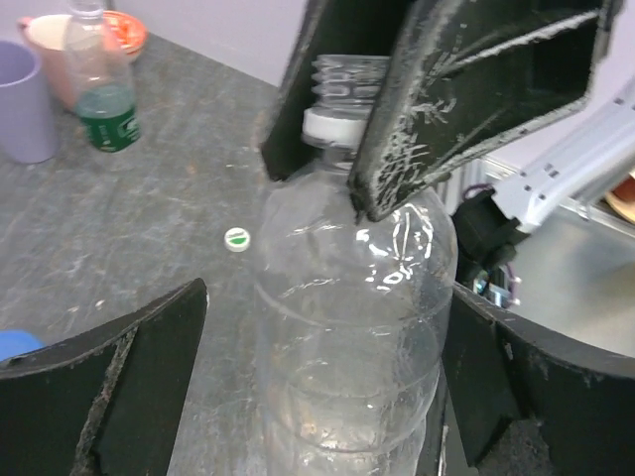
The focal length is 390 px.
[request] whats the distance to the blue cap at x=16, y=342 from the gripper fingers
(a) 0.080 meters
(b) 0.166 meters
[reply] b
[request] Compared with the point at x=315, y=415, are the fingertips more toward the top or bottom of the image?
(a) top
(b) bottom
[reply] a
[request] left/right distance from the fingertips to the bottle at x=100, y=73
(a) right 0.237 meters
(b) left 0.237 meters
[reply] b
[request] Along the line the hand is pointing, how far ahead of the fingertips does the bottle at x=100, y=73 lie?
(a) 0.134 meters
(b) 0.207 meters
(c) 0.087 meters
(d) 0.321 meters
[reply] d
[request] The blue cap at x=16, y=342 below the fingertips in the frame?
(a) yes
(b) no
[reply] a
